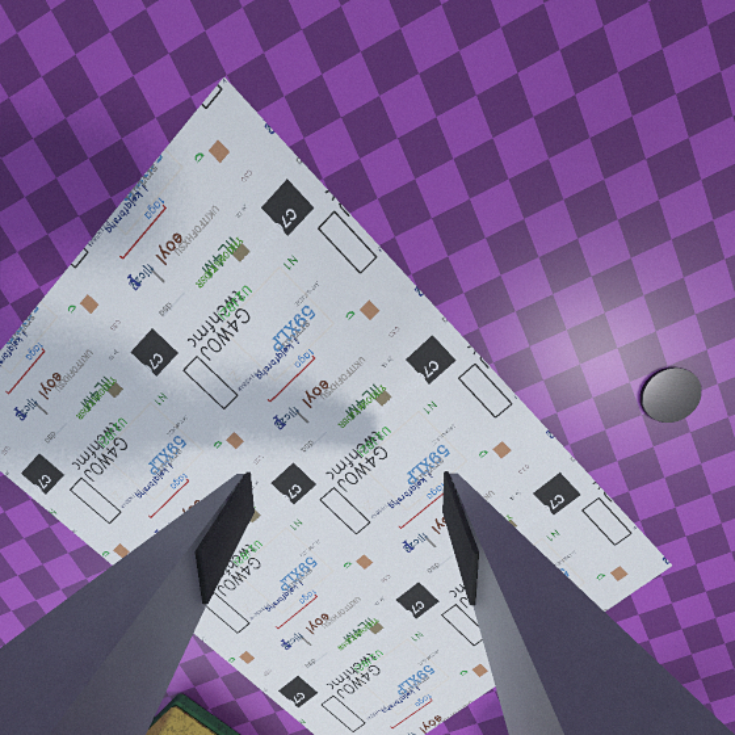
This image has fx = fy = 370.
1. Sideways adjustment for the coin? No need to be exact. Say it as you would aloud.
Right: fourteen centimetres.
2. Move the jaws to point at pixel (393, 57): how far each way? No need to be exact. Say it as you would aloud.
Right: two centimetres, up: sixteen centimetres.
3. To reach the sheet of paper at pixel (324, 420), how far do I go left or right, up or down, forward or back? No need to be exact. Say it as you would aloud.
Left: one centimetre, up: one centimetre, forward: four centimetres.
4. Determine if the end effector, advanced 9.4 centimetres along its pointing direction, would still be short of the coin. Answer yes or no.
No.
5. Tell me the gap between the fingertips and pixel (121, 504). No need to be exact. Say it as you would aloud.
Thirteen centimetres.
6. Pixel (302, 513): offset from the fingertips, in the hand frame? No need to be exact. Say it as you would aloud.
Left: three centimetres, down: four centimetres, forward: four centimetres.
